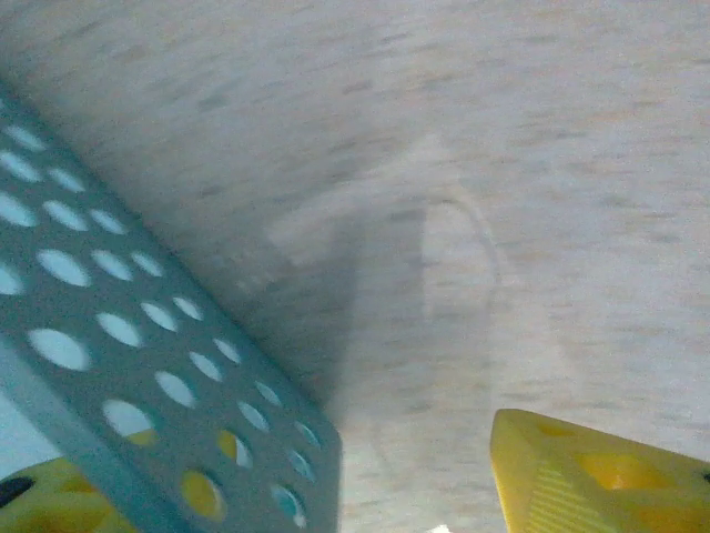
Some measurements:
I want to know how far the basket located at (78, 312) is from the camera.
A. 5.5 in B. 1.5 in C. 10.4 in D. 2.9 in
D. 2.9 in
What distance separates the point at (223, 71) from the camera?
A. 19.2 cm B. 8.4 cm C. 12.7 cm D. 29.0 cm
C. 12.7 cm
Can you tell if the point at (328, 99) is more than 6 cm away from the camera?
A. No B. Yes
B. Yes
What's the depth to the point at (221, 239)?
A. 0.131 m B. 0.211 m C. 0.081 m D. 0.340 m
A. 0.131 m
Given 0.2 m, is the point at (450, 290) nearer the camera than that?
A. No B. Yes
B. Yes
